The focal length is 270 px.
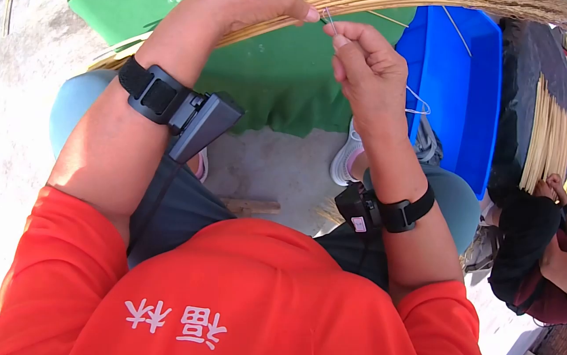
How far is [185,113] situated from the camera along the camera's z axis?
0.201 metres

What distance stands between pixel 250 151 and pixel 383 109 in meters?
0.515

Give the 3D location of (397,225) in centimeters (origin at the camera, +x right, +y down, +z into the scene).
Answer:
(12.1, 5.1, 26.6)

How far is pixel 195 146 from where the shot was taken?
21.5 centimetres

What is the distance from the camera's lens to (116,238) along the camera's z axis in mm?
201

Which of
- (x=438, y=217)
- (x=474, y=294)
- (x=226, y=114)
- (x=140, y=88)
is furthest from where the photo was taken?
(x=474, y=294)

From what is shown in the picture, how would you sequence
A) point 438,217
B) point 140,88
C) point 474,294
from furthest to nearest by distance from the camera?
point 474,294, point 438,217, point 140,88

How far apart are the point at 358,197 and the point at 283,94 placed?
33.2cm

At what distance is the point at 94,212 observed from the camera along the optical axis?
18.1 centimetres

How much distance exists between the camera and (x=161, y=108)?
178 mm

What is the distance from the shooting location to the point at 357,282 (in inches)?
9.53

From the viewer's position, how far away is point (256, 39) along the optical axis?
44.4 cm

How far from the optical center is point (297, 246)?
0.342 m

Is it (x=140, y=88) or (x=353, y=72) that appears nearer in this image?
(x=140, y=88)

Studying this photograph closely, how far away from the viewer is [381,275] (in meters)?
0.344

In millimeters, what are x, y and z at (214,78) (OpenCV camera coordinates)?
(-124, -181, 459)

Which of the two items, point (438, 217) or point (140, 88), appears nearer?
point (140, 88)

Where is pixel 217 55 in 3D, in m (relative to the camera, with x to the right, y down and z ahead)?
(-0.115, -0.218, 0.439)

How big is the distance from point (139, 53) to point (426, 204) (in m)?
0.299

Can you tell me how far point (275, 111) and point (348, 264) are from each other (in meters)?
0.397

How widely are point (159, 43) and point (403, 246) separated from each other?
301 mm

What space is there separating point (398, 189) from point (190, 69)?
0.703 feet
